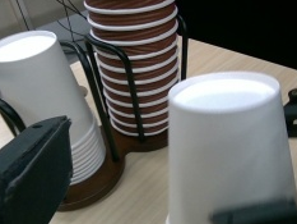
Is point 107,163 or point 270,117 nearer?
point 270,117

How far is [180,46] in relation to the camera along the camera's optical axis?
51.5 cm

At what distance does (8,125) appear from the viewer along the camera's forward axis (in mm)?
269

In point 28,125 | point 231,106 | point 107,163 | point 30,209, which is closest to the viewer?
point 30,209

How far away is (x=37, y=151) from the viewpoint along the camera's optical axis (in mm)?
74

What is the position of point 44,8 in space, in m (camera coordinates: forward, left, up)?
(1.537, 0.568, 0.566)

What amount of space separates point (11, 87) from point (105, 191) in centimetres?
12.9

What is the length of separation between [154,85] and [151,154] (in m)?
0.083

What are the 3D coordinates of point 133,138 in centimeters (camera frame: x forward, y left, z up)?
(31.9, 1.7, -3.0)

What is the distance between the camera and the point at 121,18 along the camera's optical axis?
235 mm

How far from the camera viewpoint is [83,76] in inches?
18.44

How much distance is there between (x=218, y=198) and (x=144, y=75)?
0.160 metres

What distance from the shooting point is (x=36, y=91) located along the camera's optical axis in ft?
0.714

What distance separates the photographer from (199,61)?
17.91 inches

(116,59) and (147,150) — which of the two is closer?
(116,59)

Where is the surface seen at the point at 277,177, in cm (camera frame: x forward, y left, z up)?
(12.9, -6.2, -3.1)

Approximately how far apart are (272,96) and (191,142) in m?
0.042

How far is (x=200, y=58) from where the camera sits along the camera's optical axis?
0.462 m

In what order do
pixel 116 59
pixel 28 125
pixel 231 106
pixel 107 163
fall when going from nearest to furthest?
pixel 231 106, pixel 28 125, pixel 116 59, pixel 107 163

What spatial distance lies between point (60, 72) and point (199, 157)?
5.71 inches

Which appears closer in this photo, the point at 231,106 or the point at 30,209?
the point at 30,209

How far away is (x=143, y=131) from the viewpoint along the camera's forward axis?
1.010ft
